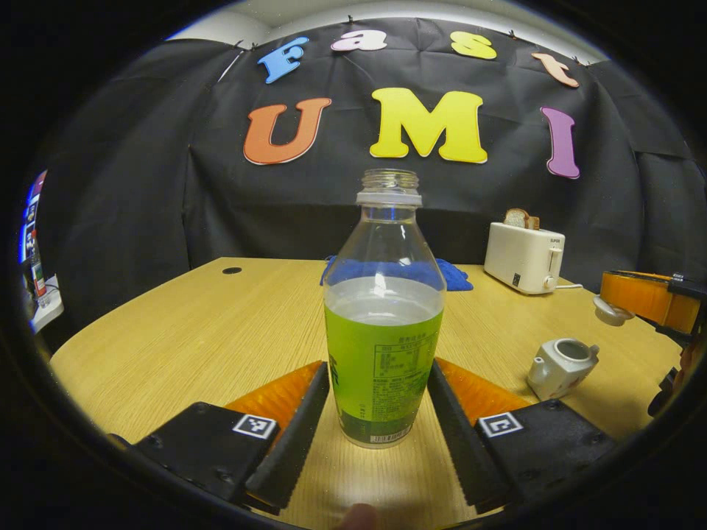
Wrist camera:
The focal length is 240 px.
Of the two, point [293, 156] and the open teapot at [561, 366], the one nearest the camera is the open teapot at [561, 366].
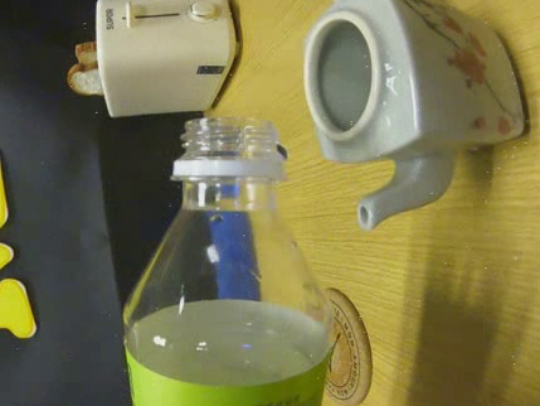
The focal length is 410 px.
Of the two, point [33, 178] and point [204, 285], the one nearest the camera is point [204, 285].
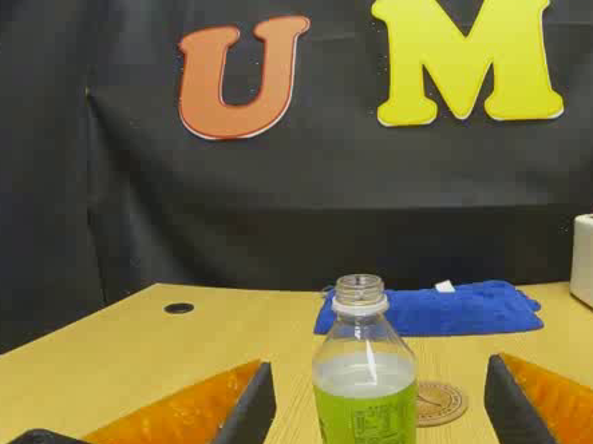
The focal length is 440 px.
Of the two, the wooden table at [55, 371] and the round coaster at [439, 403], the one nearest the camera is the round coaster.
